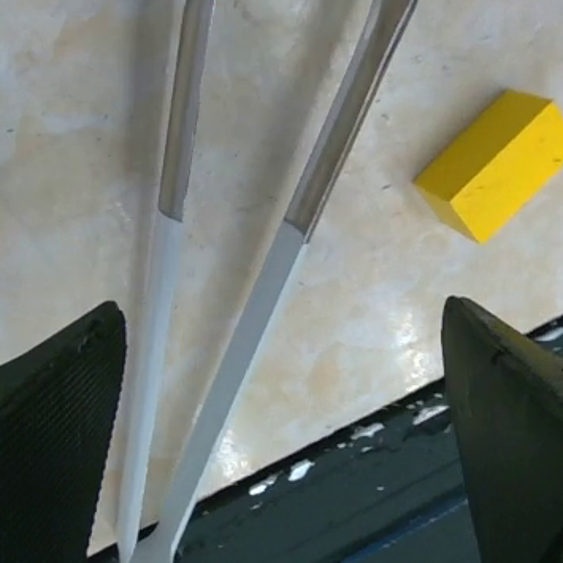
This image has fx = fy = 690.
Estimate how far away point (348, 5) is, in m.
0.221
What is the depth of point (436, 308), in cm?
27.7
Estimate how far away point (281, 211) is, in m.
0.238
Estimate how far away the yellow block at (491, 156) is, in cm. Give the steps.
Physical span ≈ 3.3 cm
Endpoints: (466, 130), (532, 197)
Span in the image = √((532 − 466)² + (197 − 130)²) = 94 px
Distance from the camera = focal length × physical span ÷ span in the image = 690 × 3.3 ÷ 94 = 24.2 cm
